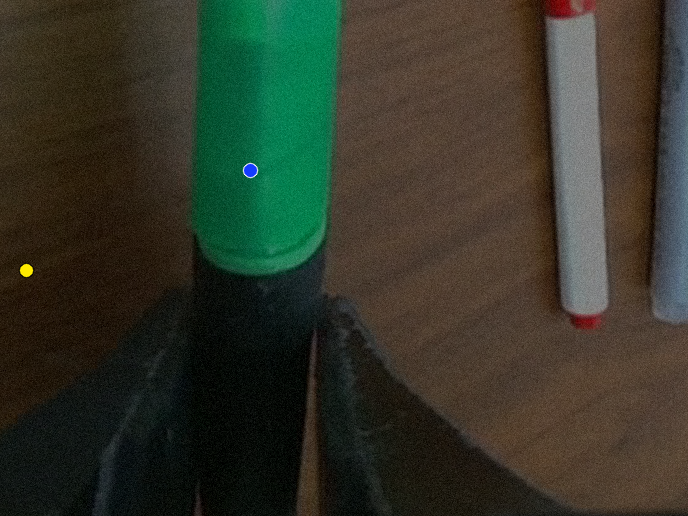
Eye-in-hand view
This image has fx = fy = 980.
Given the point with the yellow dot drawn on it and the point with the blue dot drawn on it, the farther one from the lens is the point with the yellow dot drawn on it.
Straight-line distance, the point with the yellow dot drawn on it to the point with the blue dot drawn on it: 5 cm.
